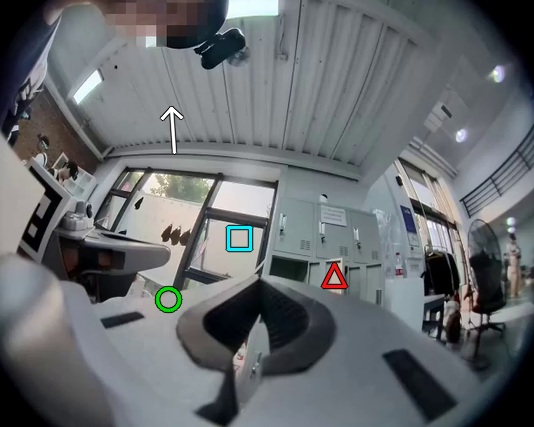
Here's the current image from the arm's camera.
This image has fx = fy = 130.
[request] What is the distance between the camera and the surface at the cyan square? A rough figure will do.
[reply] Approximately 1.7 metres
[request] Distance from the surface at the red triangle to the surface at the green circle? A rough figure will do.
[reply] Approximately 0.7 metres
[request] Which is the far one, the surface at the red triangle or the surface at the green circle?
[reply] The surface at the red triangle
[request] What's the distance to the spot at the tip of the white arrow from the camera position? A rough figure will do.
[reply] Approximately 1.3 metres
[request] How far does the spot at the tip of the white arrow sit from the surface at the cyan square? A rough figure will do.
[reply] Approximately 2.1 metres
